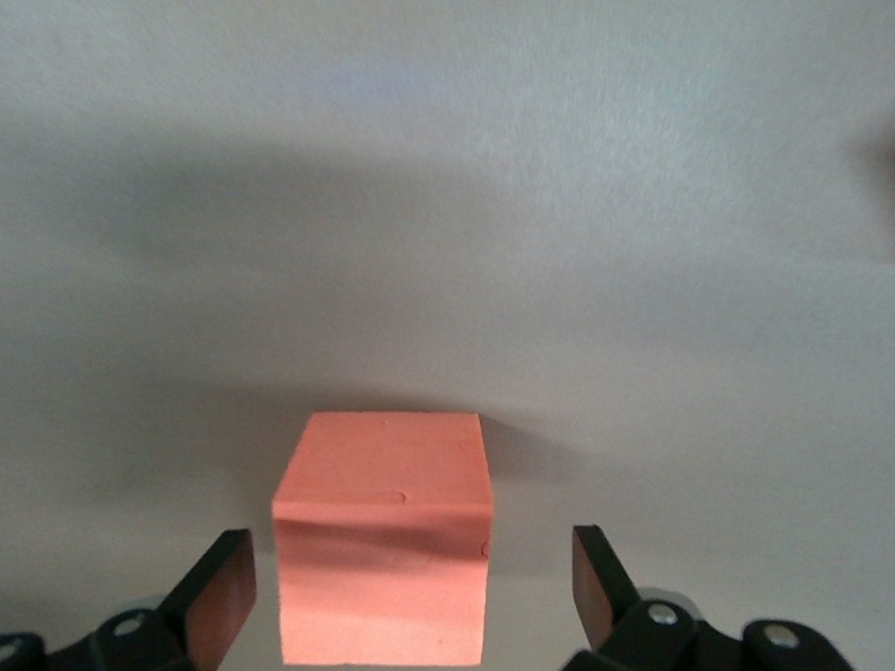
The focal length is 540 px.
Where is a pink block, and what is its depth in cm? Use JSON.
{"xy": [383, 502], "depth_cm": 14.7}
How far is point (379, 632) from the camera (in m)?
0.156
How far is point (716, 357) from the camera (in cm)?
19.8
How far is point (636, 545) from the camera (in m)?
0.221
